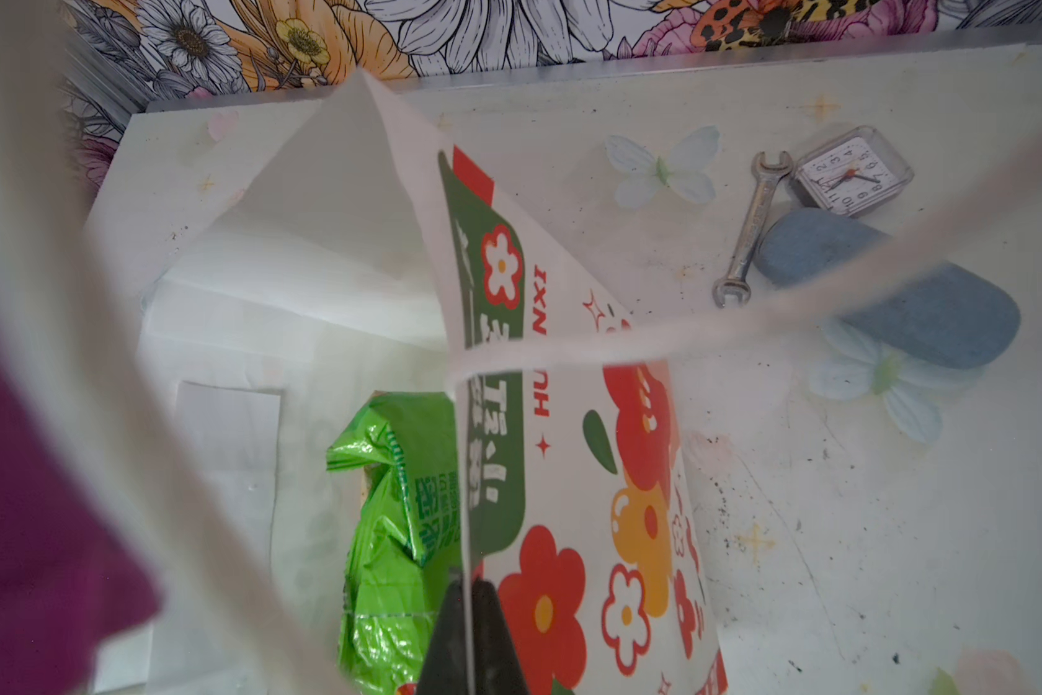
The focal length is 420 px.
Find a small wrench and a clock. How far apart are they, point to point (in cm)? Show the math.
Small wrench: at (731, 285), depth ~ 35.8 cm
Clock: at (851, 174), depth ~ 33.7 cm
Difference in the image plane ~ 11.6 cm
Depth difference = 35.8 - 33.7 = 2.1 cm
Total distance = sqrt(difference in the image plane**2 + depth difference**2) = sqrt(11.6**2 + 2.1**2) = 11.8 cm
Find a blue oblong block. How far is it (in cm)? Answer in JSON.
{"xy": [950, 319], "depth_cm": 28.8}
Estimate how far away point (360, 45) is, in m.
0.518
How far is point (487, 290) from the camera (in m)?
0.116
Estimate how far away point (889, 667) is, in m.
0.273
